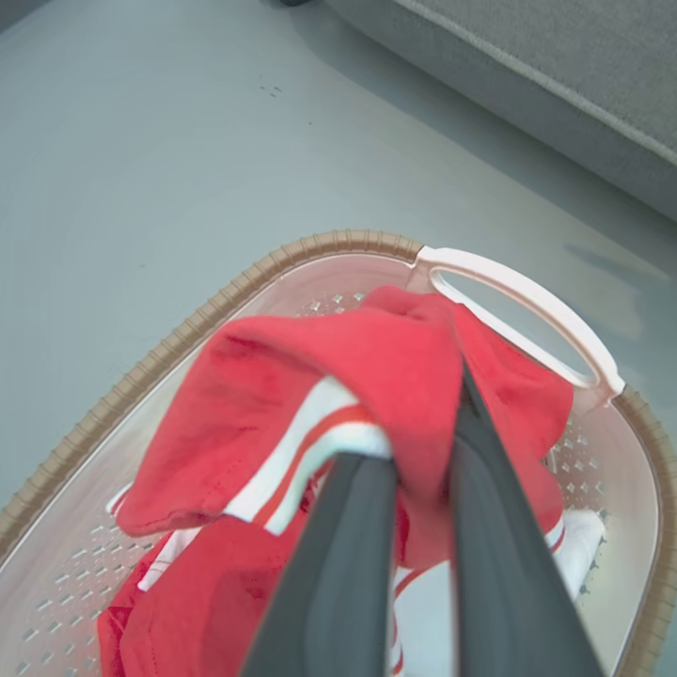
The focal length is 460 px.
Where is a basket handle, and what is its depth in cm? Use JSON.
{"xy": [439, 261], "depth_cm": 22.3}
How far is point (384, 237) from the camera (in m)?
0.227
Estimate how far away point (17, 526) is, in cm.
17.3
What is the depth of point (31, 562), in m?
0.186
